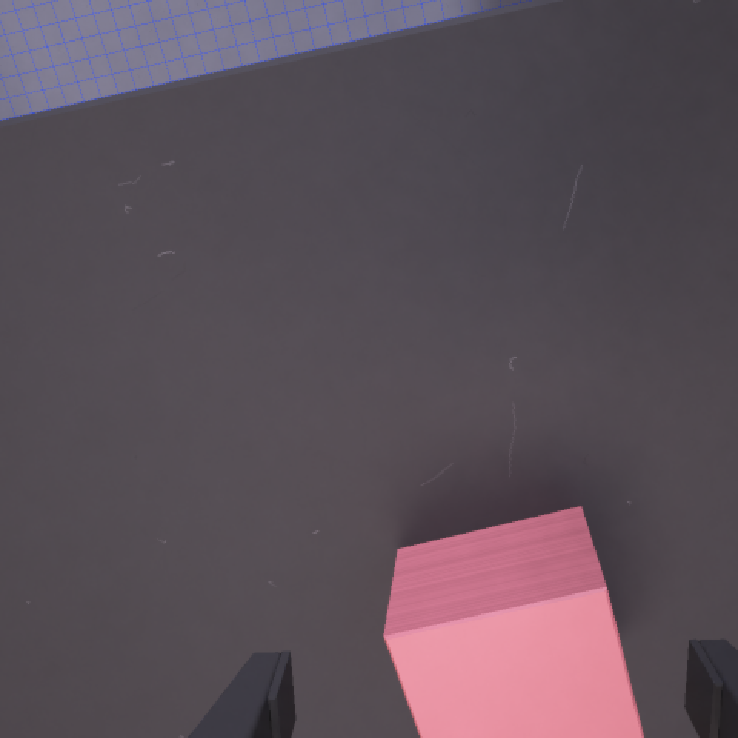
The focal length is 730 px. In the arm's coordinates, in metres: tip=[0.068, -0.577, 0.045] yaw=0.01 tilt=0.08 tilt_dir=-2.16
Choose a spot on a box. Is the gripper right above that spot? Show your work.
Box: pixel (509, 635)
Spot straight below the gripper: (480, 460)
Offset right in the picture ≈ 0.008 m
Offset up in the picture ≈ -0.034 m
Picture right, in the arm's axes = (cos(yaw), sin(yaw)) = (cos(0.01), sin(0.01)) = (1.000, 0.010)
Picture up, in the arm's axes = (-sin(yaw), cos(yaw)) = (-0.010, 1.000)
Move = offset right × picture right + offset up × picture up = 0.008 × (1.000, 0.010) + (-0.034) × (-0.010, 1.000) = (0.008, -0.034) m
Target = tip + move = (0.068, -0.577) + (0.008, -0.034) = (0.076, -0.611) m
Distance to move = √(0.008² + (-0.034)²) = 0.035 m
Lined up (within 0.02 m)? 0.035 ≥ 0.02, so no
